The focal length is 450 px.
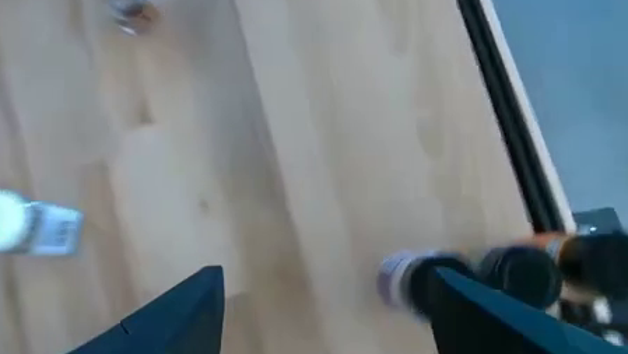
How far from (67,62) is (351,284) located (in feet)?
1.156

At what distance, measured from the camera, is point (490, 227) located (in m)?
0.398

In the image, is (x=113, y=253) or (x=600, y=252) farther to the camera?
(x=113, y=253)

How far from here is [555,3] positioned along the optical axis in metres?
1.400

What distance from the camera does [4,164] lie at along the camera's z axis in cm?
42.1

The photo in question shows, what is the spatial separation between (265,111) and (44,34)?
0.250m

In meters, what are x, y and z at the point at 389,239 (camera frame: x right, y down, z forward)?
(0.064, 0.054, 0.390)

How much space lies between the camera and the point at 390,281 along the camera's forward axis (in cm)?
31.9

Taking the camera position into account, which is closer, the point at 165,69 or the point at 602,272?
the point at 602,272

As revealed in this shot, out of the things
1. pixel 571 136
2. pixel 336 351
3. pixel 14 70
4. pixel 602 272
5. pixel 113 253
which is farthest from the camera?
pixel 571 136

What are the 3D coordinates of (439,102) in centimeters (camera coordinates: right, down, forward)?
(11.1, -6.5, 41.4)

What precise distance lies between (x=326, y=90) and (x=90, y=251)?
0.266 meters

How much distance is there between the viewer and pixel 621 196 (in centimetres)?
128.4

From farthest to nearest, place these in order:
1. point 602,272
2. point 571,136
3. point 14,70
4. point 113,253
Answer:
point 571,136 → point 14,70 → point 113,253 → point 602,272

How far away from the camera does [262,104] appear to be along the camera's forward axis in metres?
0.405

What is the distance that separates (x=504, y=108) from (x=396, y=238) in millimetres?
165

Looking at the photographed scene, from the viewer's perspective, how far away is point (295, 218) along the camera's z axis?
38.7 cm

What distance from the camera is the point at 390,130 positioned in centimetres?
40.7

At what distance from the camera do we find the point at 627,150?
1312mm

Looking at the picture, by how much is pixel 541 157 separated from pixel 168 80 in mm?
366

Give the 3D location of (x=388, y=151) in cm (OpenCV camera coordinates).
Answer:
(6.4, -2.1, 40.4)

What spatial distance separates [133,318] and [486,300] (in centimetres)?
6.4

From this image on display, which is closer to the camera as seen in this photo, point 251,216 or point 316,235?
point 316,235
